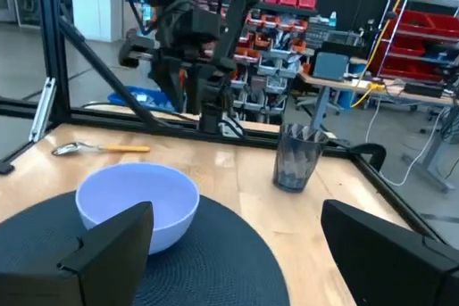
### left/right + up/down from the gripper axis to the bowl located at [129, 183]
left 12.5 centimeters; down 11.9 centimeters

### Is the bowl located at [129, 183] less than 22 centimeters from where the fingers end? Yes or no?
no

